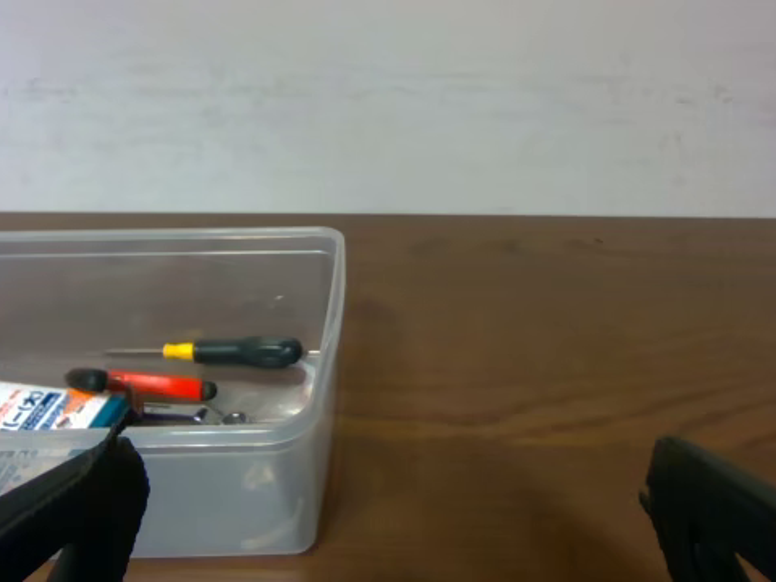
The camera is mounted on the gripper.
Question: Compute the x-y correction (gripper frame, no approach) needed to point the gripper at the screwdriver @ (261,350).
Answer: You'd move 9.4 centimeters left and 12.2 centimeters down.

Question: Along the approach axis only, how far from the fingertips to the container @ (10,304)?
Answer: Still 25.1 centimeters.

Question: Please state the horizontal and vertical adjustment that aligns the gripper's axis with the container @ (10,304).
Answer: Go 26.7 centimeters left and 8.9 centimeters down.

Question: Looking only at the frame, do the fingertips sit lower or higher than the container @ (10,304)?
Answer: The fingertips are lower in the frame.

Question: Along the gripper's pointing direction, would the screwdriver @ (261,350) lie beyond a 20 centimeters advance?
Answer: yes

